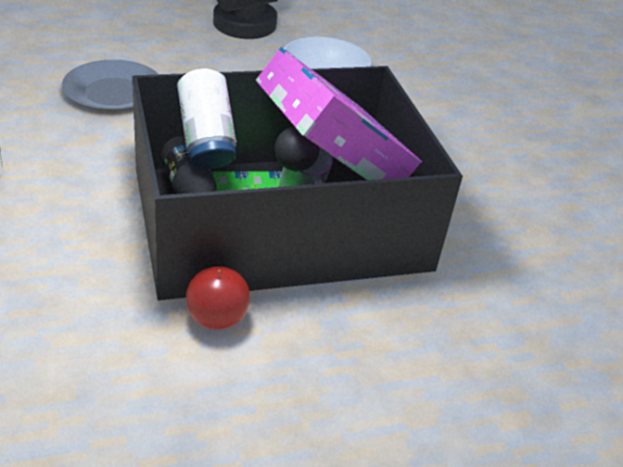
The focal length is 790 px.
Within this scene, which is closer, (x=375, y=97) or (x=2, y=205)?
(x=2, y=205)

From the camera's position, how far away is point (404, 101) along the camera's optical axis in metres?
1.19

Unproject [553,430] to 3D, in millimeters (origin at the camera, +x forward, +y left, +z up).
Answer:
(951, -287, -234)

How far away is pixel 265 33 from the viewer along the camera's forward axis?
1661 mm

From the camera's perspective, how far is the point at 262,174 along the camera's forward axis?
1259mm

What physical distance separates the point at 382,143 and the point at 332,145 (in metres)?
0.07

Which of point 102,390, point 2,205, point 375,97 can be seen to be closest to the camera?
point 102,390

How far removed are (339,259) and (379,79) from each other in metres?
0.34

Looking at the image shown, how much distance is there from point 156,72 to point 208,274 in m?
0.61

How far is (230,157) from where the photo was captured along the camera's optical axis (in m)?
1.09

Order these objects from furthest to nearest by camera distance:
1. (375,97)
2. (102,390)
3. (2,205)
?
(375,97) > (2,205) > (102,390)

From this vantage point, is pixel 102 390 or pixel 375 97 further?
pixel 375 97

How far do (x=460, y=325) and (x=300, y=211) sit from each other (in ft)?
0.88

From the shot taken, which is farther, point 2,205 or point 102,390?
point 2,205

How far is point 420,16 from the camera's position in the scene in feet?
6.01

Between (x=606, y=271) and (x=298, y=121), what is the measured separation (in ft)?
1.74

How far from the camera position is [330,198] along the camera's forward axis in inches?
39.64

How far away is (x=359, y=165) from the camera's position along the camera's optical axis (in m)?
1.03

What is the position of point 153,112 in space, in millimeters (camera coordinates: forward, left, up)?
(1195, 240, 184)

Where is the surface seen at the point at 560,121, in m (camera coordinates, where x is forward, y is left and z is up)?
(1.522, -0.474, 0.213)

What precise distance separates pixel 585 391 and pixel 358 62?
80.6 centimetres

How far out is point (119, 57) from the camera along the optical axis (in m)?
1.54

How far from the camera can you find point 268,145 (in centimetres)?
129.1
